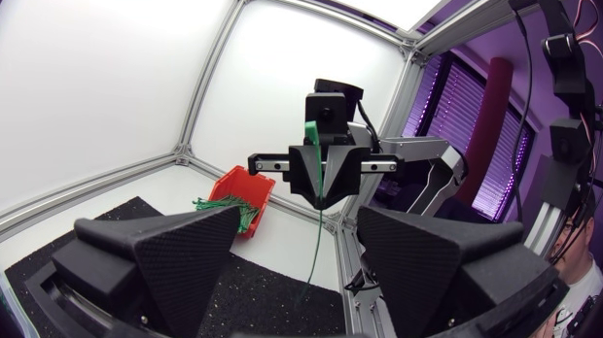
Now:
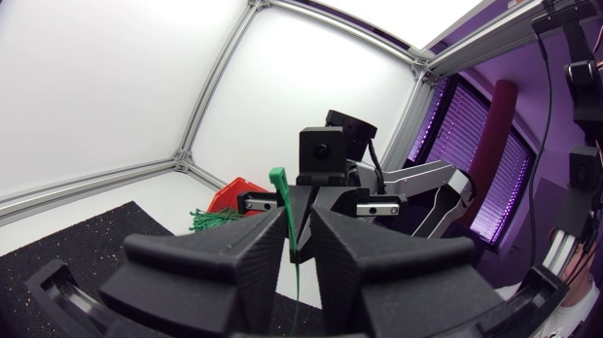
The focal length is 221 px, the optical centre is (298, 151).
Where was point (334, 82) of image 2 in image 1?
[324, 67]
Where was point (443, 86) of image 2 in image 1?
[438, 66]
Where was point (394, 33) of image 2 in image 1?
[380, 16]
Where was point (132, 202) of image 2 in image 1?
[137, 197]
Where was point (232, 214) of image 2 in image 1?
[233, 201]
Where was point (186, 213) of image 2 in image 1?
[189, 202]
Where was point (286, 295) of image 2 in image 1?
[290, 276]
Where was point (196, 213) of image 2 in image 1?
[198, 201]
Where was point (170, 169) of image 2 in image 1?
[171, 163]
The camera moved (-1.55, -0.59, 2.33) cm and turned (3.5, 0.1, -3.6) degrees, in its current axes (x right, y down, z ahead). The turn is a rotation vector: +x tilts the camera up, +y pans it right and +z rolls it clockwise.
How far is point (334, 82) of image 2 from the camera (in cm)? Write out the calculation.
Match in image 1: (324, 67)
Lens distortion: small
With the camera's turn undone = (324, 67) rotated by (-3.5, -0.1, 3.6) degrees = (328, 84)
Shift in x = 328 - 334 = -6 px, too small to triangulate
Depth ≈ 75.2 cm
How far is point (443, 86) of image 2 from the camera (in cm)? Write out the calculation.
Match in image 1: (438, 66)
Lens distortion: too large to triangulate
Depth ≈ 233.6 cm
